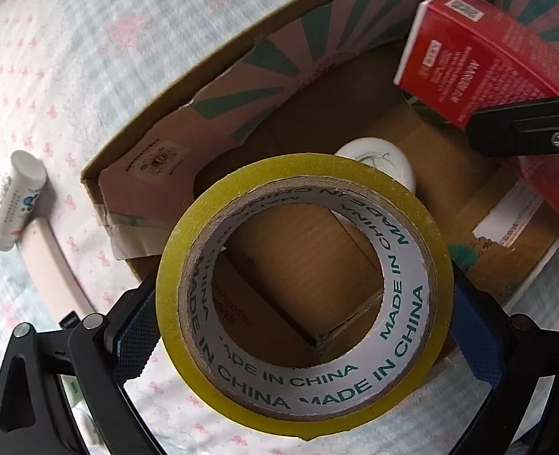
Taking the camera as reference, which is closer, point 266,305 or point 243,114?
point 243,114

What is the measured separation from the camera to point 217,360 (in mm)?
91

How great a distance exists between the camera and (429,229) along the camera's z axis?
87mm

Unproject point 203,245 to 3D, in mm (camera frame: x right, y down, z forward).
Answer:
(-22, 5, 84)

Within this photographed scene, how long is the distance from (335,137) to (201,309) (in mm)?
152

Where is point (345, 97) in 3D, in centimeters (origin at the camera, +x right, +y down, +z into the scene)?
(4.7, -9.2, 19.4)

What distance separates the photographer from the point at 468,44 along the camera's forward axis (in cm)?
6.8

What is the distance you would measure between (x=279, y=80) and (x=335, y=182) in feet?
0.337

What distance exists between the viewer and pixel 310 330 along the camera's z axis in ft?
0.698

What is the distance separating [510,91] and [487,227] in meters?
0.104

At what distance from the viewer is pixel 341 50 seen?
6.42 inches

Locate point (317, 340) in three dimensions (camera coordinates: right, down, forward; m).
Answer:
(0.026, 0.086, 0.211)

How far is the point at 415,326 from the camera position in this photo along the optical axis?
89mm

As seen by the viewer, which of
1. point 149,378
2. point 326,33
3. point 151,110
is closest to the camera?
point 151,110

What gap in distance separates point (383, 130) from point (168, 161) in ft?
0.483

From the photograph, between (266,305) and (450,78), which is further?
(266,305)

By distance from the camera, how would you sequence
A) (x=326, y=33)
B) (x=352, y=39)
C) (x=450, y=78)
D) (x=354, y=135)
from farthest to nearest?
(x=354, y=135)
(x=352, y=39)
(x=326, y=33)
(x=450, y=78)

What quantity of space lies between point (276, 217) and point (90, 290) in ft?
0.629

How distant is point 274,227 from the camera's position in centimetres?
20.8

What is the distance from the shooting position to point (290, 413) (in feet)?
0.267

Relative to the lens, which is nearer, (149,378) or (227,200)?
(227,200)

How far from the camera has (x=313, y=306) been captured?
0.211 metres

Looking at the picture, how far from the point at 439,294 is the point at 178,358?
0.274ft
